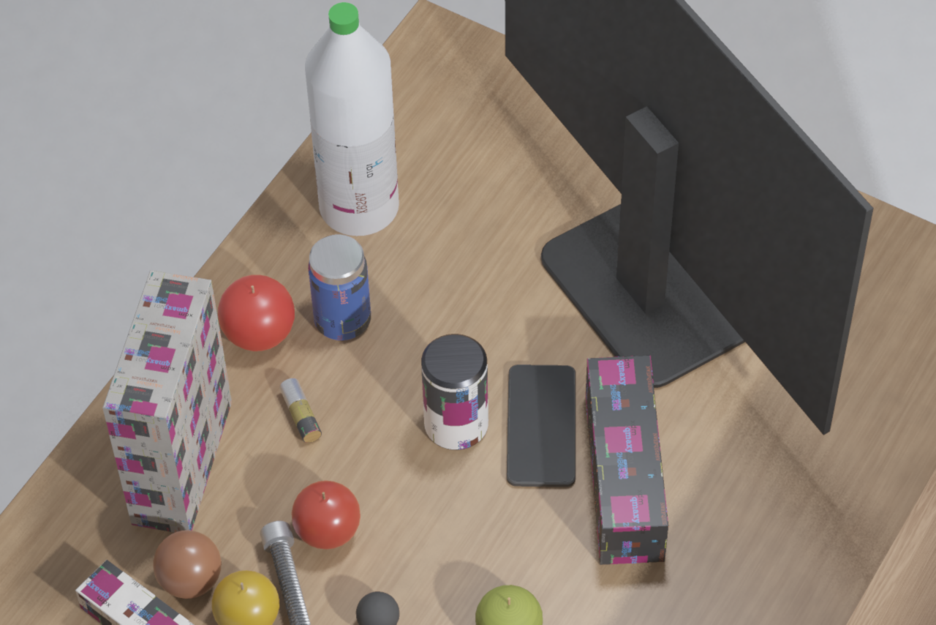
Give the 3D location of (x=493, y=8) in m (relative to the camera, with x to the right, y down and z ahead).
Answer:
(0.038, -0.456, 3.719)

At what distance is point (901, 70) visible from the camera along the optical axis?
11.934 feet

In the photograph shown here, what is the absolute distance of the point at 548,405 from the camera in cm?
256.6

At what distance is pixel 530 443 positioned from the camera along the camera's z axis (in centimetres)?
253.9

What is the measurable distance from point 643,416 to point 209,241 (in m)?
1.149

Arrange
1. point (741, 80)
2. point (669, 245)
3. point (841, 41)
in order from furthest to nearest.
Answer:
point (841, 41) → point (669, 245) → point (741, 80)

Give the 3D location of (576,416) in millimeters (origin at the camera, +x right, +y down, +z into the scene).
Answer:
(112, 108, 2567)

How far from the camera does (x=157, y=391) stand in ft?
7.647

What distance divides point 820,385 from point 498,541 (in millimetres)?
360

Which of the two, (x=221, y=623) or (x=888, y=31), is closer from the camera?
(x=221, y=623)

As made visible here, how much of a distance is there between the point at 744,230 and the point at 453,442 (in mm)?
382

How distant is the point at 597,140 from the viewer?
2.599m

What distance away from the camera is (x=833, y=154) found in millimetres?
3549

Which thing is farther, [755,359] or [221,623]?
[755,359]

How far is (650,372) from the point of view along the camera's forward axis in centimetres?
251.1

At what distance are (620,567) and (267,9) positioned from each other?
1.514 m

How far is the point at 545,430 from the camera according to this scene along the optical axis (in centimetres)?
254.8

